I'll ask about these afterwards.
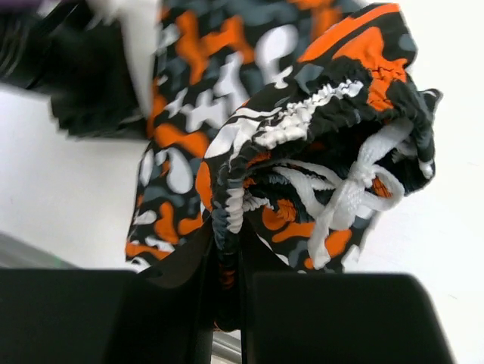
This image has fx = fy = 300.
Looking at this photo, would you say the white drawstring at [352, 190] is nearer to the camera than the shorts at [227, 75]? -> Yes.
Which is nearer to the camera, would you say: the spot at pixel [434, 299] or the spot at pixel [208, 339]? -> The spot at pixel [208, 339].
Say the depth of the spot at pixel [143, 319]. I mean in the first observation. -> 4.1 centimeters.
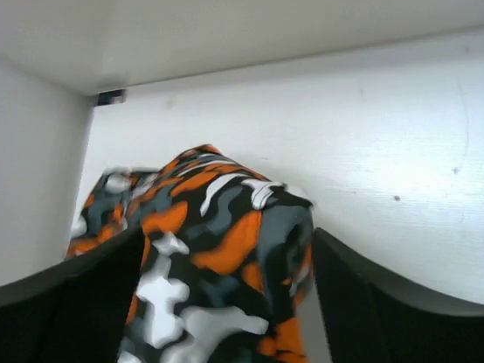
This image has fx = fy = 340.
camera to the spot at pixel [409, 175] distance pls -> 40.3 centimeters.
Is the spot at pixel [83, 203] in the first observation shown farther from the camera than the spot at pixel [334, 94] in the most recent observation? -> No.
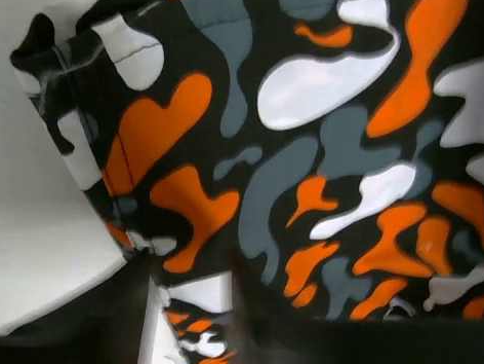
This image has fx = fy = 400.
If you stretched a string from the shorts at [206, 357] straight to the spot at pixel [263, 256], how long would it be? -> 8.0 centimeters.
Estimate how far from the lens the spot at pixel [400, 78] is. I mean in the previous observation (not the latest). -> 42.0 centimeters.
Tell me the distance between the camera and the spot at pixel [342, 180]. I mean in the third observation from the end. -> 12.0 centimeters.
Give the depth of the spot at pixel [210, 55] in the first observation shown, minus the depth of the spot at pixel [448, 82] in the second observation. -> -8.9 centimeters.
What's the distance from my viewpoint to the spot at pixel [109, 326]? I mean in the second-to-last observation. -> 11.0 centimeters.
